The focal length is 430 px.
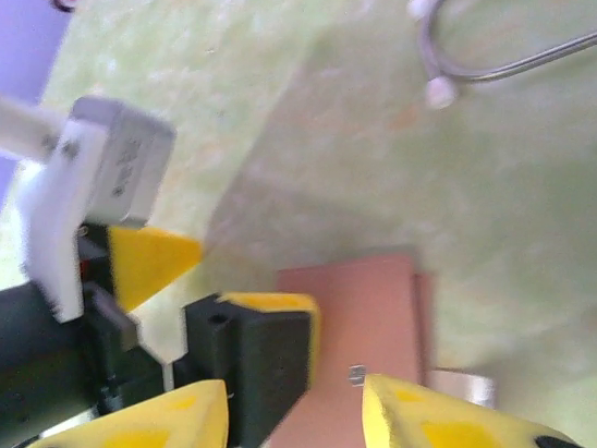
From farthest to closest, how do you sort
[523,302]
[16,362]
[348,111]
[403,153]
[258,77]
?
[258,77], [348,111], [403,153], [523,302], [16,362]

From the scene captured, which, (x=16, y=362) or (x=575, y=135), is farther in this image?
(x=575, y=135)

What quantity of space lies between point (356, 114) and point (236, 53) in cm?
11.8

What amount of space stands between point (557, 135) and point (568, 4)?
59 mm

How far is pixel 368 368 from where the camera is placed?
18.8 centimetres

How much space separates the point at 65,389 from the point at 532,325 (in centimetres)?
17.4

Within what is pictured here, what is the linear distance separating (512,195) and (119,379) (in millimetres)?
168

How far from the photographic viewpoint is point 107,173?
0.454 feet

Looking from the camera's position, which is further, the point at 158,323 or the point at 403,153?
the point at 158,323

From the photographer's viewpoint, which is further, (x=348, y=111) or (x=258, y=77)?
(x=258, y=77)

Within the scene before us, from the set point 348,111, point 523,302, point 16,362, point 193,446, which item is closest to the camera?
point 193,446

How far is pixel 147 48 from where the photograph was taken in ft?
1.21

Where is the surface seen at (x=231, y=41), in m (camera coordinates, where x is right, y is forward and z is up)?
(-0.048, 0.305, 0.131)

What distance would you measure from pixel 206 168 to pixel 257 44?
91 millimetres

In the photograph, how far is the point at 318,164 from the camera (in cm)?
23.9

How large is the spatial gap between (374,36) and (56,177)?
0.18 meters

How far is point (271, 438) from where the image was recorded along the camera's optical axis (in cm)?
20.4

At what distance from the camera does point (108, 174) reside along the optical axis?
0.14 meters

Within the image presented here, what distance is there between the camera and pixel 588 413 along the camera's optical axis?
15.0 centimetres

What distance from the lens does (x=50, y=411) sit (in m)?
0.14

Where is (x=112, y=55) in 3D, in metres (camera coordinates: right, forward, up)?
(-0.178, 0.400, 0.162)

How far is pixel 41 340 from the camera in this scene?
140 millimetres

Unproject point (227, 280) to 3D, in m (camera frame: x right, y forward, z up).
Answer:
(-0.044, 0.257, -0.034)
